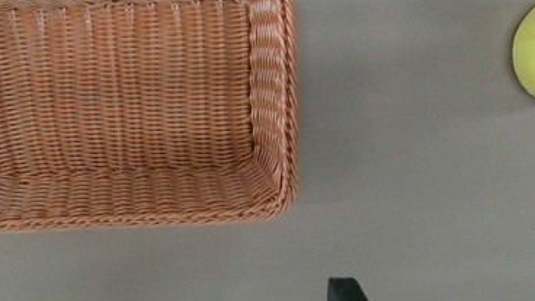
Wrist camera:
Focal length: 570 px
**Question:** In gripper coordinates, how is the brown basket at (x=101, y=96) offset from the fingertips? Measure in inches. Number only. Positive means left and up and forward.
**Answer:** +3, +0, +16

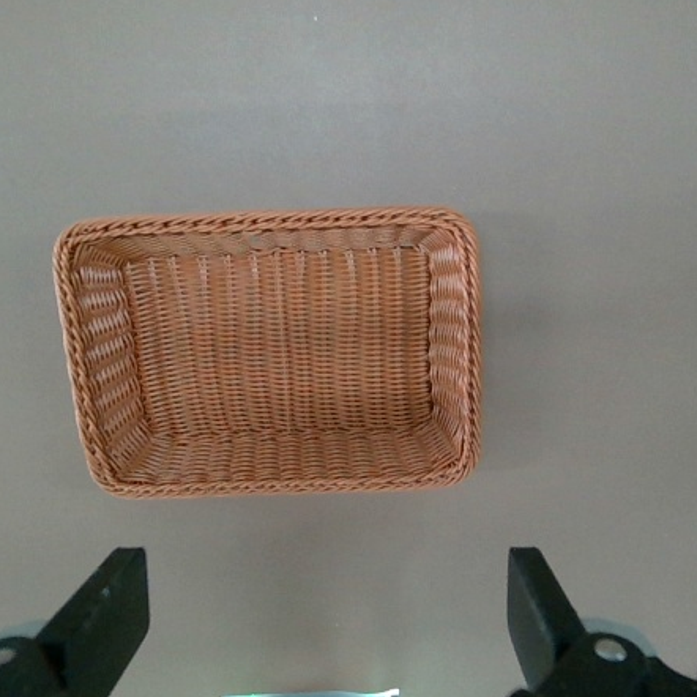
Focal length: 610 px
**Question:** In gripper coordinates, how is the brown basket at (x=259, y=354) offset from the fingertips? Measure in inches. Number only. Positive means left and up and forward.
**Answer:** +4, +0, +16

